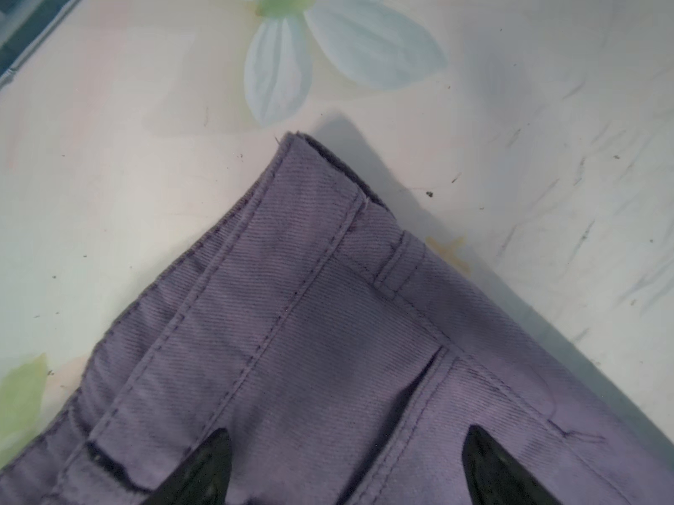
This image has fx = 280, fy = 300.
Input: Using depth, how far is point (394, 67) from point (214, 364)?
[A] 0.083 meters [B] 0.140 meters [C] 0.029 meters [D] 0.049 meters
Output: [B]
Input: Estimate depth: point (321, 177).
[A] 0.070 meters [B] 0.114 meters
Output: [B]
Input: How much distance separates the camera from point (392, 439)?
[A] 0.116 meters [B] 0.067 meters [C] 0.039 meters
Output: [A]
